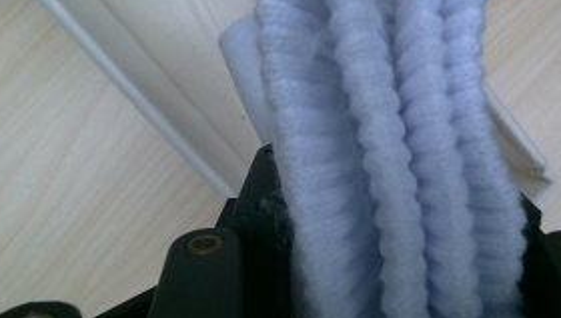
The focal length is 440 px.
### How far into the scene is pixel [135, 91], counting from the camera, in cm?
About 16.9 cm

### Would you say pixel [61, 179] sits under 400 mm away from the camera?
Yep

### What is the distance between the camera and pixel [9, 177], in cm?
About 27.3 cm

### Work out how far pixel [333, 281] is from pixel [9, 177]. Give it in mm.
About 262 mm

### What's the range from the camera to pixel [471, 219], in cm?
About 7.0 cm

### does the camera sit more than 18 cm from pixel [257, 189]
Nope

